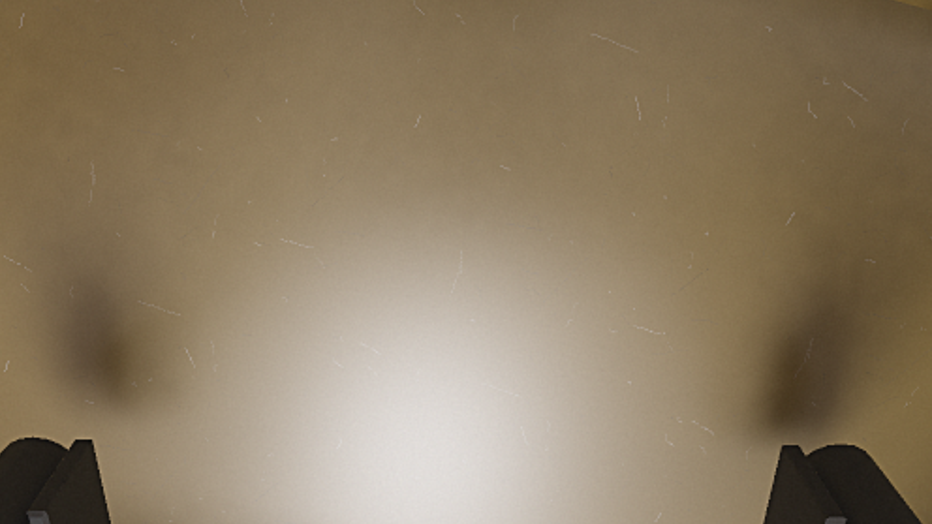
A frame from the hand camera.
With depth held fixed, what translation aligns the gripper with the spot at x=741, y=160? Reply in plain English.
Answer:
Getting the TCP in line with the spot at x=741, y=160 takes 1.6 in right and 1.7 in up.
What translation, sideways and vertical only, points the jaws at the tray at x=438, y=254? Reply in plain English.
Answer:
The lateral and vertical move bringing the gripper in line with the tray is 0.0 in right and 1.1 in up.
how far do I still have to push forward to be even with the tray
Reply in plain English.
Answer:
In the gripper's forward direction, the gap from the tips to the tray measures 0.6 in.
how far ahead of the gripper tips is the spot at x=741, y=160 along its axis
Reply in plain English.
Answer:
The spot at x=741, y=160 lies ahead of the gripper tips, along the gripper axis, by 0.6 in.
